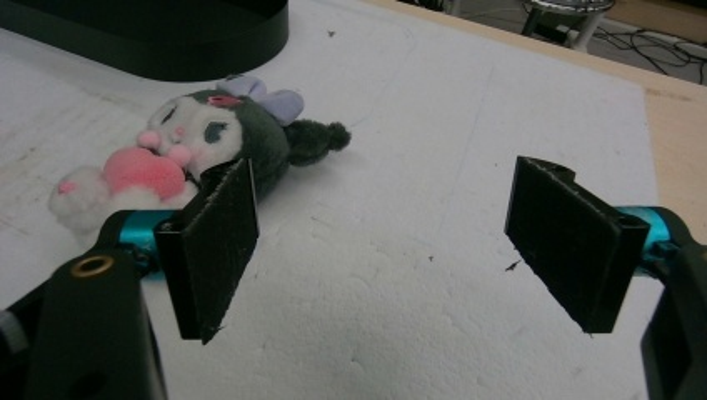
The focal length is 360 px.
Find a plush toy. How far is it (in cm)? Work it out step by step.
Position in the image: (229, 122)
Opposite edges: (52, 210), (294, 119)
Size in the image = √((294 - 52)² + (210 - 119)²) = 259 px
Physical size ≈ 10.7 cm
Distance from the camera = focal length · physical size / size in the image = 360 · 10.7 / 259 = 14.9 cm
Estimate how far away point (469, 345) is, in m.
0.16
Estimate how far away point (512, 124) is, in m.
0.26
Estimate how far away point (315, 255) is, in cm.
18.0
